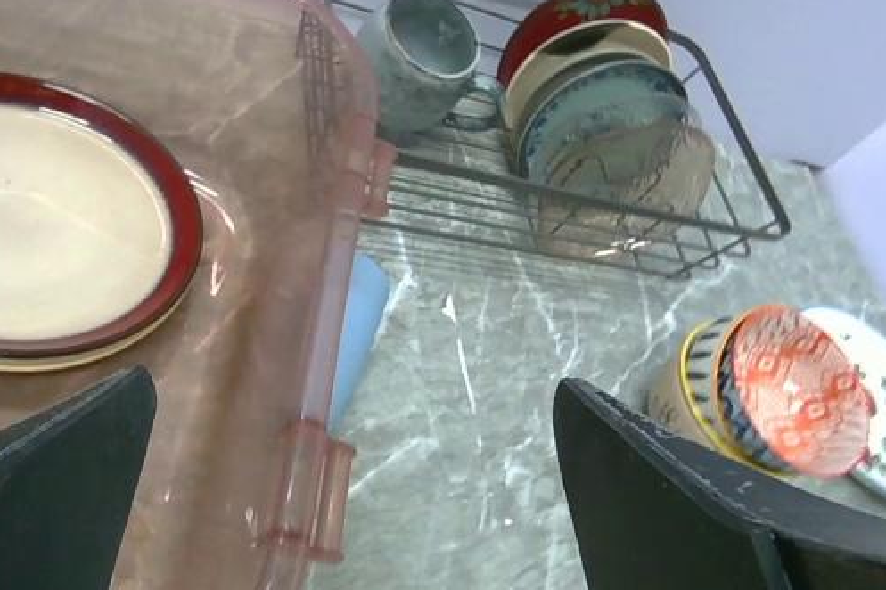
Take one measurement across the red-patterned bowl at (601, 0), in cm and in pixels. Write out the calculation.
True span ≈ 13.1 cm
Edges: (505, 46), (655, 1)
Apparent span = √((655 - 505)² + (46 - 1)²) = 157 px
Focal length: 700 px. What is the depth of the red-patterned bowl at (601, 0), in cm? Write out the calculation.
Depth = focal length · true span / apparent span = 700 · 13.1 / 157 = 58.4 cm
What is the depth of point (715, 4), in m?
0.681
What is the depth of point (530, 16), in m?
0.590
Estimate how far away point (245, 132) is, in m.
0.544
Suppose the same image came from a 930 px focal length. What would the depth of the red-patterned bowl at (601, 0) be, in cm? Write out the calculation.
Depth = focal length · true span / apparent span = 930 · 13.1 / 157 = 77.6 cm
